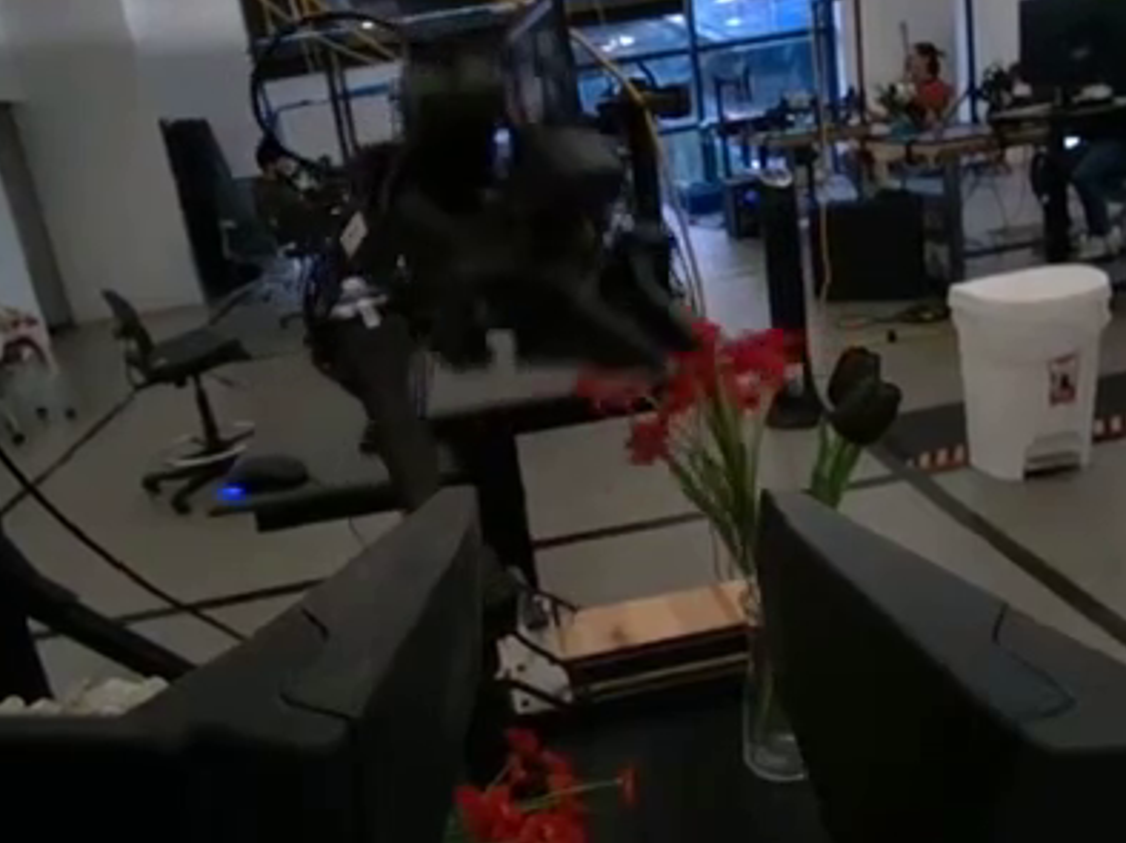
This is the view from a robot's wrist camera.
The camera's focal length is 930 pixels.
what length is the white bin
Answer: Estimated 0.65 m.
